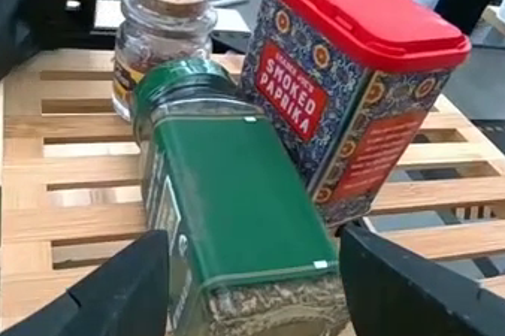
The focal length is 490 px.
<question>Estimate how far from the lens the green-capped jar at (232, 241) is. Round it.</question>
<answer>about 12 cm</answer>
